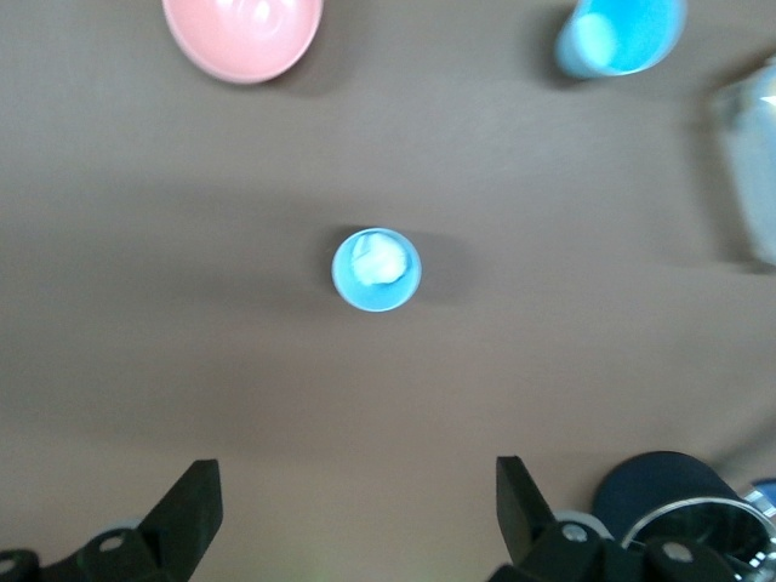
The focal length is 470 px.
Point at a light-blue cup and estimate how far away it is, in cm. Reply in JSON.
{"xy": [372, 297], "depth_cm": 48.3}
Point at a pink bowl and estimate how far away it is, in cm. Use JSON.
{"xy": [240, 41], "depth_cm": 43.9}
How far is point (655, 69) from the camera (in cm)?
44.5
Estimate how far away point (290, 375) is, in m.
0.548
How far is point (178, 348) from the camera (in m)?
0.544
